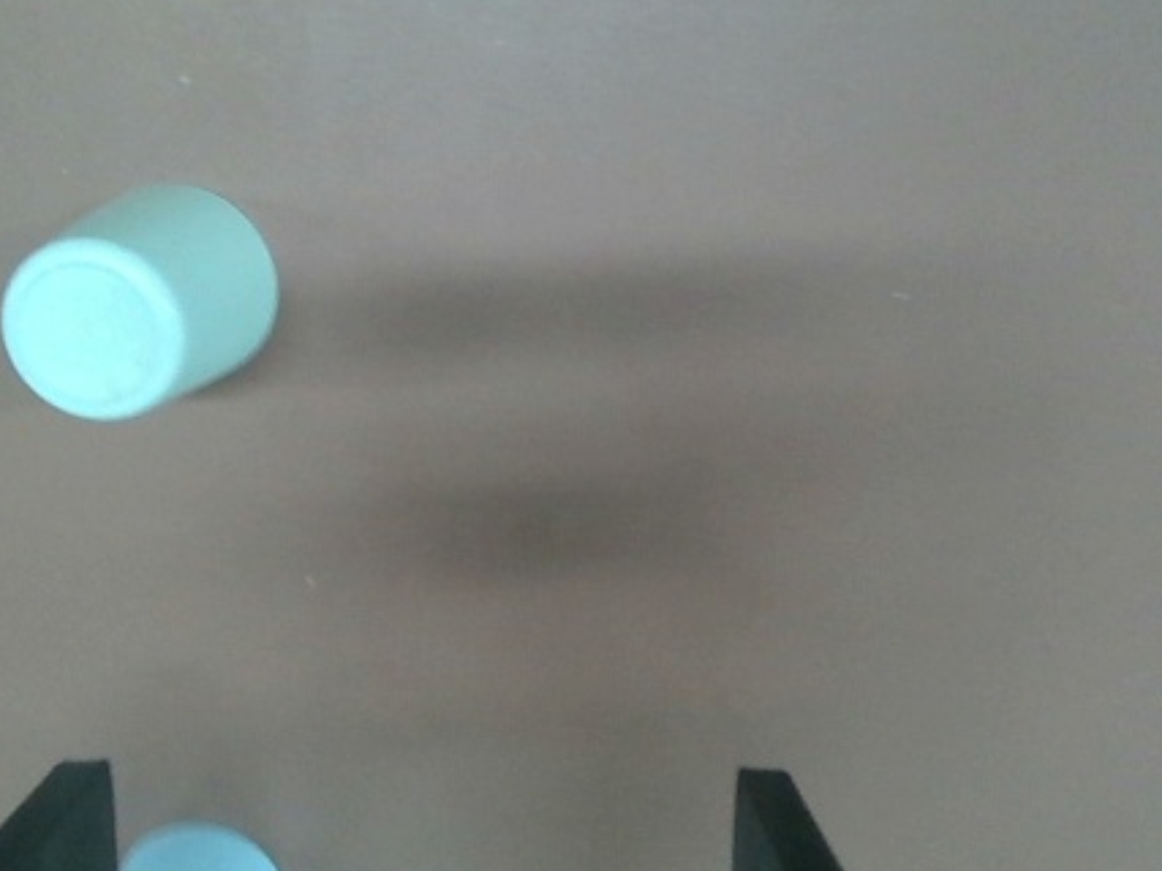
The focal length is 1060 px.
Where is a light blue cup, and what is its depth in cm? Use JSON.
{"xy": [137, 308], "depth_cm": 30.8}
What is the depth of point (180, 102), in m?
0.374
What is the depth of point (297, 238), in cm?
38.7
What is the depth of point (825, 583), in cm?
42.1
